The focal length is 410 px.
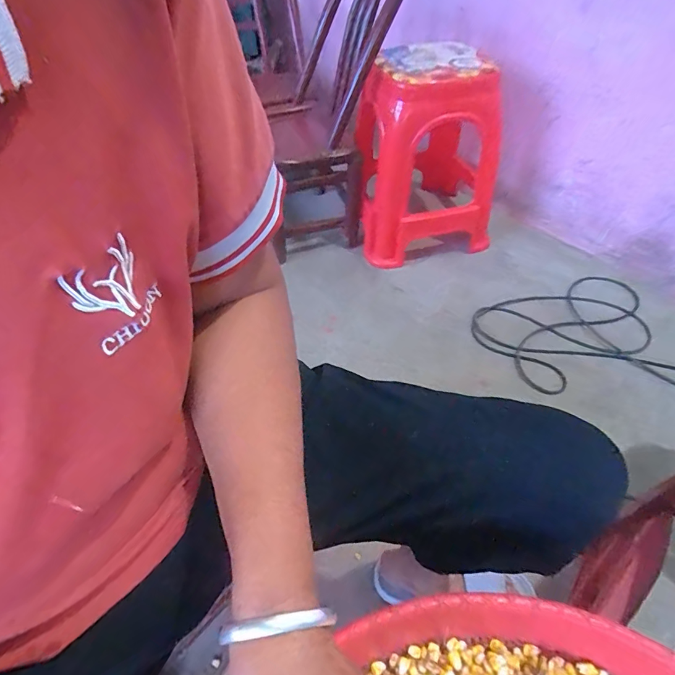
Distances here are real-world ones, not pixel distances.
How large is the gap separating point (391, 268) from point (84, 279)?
1.106 meters

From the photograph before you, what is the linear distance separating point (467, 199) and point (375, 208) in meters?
0.431

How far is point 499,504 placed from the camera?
346mm

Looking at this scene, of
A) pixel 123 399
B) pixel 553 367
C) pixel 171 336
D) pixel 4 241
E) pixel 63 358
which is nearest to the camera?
pixel 4 241

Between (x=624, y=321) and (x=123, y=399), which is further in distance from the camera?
(x=624, y=321)

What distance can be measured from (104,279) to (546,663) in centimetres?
38.5

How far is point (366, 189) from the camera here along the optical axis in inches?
45.26

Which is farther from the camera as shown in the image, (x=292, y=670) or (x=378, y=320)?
(x=378, y=320)

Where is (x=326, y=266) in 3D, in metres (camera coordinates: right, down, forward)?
(-0.033, -0.215, 1.233)

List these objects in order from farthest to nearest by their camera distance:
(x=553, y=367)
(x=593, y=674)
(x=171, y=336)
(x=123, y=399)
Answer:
(x=553, y=367) > (x=593, y=674) > (x=171, y=336) > (x=123, y=399)

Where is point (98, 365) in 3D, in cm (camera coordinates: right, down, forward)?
(-10.6, 1.2, 18.2)

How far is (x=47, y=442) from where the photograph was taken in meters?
0.177

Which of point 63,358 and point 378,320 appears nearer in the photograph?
point 63,358

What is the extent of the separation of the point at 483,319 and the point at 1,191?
1060mm

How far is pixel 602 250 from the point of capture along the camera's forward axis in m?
1.231

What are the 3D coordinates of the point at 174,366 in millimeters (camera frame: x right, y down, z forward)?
(-94, 17, 235)

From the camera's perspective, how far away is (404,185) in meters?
1.056

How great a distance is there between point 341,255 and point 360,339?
334 mm

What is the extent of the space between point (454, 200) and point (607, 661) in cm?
136.9

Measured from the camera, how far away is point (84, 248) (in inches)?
6.22

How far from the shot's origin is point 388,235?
1.174 m

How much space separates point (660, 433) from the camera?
842 mm

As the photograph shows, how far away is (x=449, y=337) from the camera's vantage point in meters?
1.047
